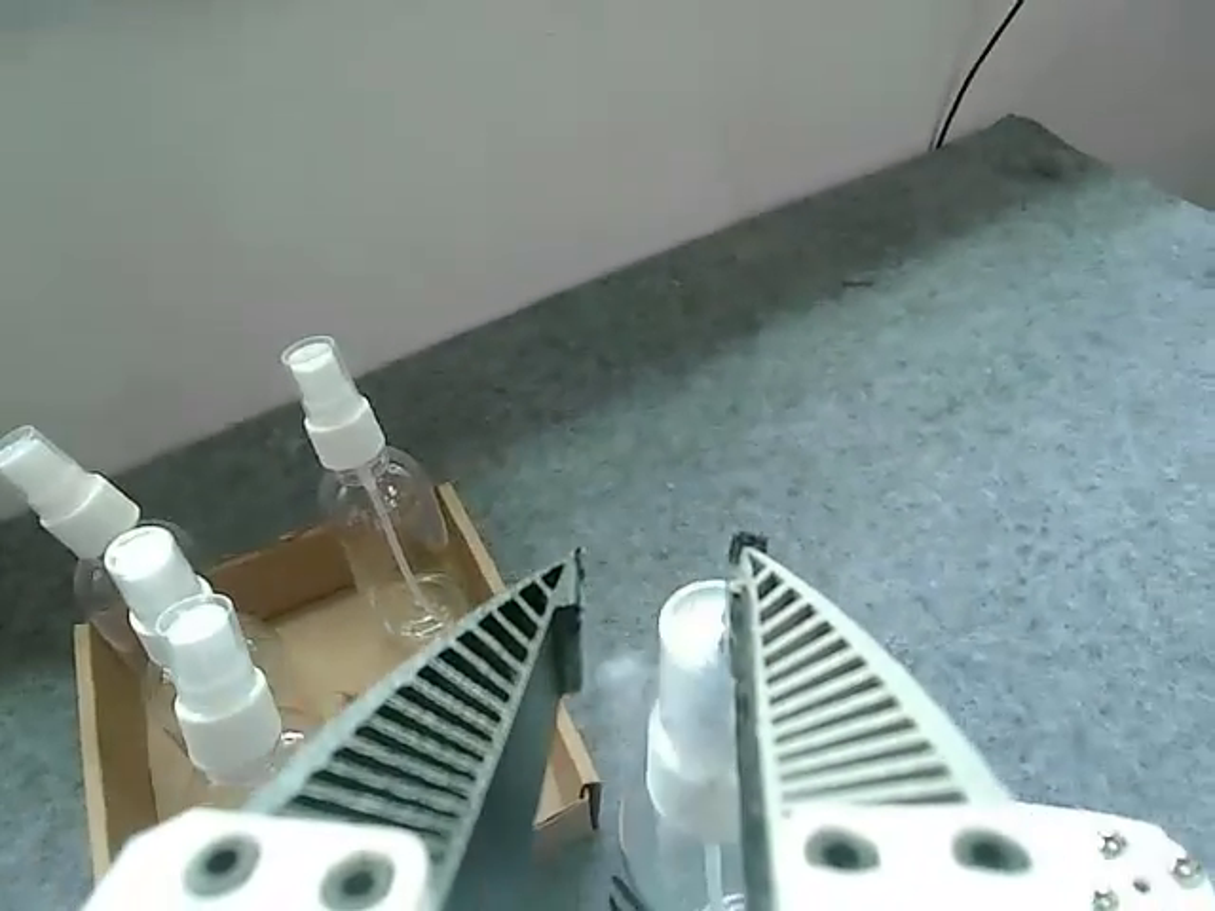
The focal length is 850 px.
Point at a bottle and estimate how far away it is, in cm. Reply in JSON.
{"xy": [382, 511], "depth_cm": 30.7}
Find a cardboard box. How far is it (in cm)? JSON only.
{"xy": [293, 583], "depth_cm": 36.9}
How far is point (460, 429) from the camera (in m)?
0.451
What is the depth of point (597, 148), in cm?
48.0
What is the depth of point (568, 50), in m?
0.435
